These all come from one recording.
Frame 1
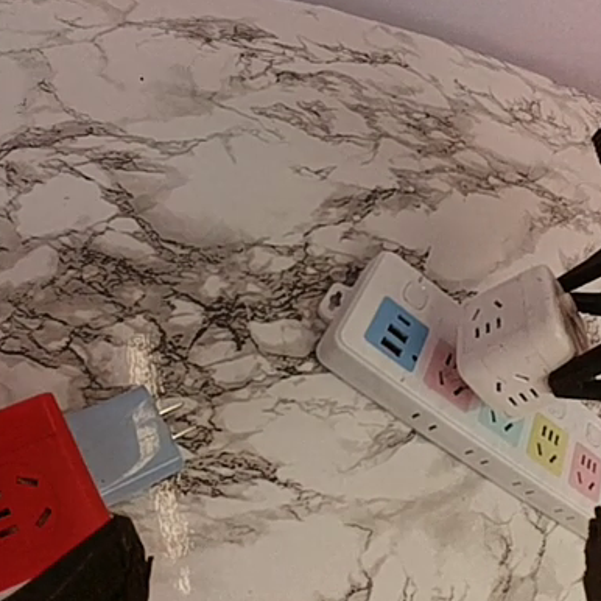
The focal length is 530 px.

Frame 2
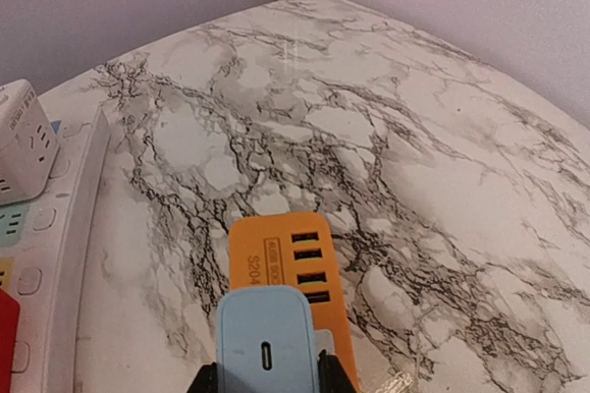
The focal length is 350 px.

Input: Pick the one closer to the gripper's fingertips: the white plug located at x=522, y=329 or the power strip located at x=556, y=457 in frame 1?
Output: white plug
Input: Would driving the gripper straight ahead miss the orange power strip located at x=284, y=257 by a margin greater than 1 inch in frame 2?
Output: No
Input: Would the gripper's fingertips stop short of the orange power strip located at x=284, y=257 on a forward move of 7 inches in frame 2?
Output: No
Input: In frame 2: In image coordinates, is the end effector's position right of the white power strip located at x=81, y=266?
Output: Yes
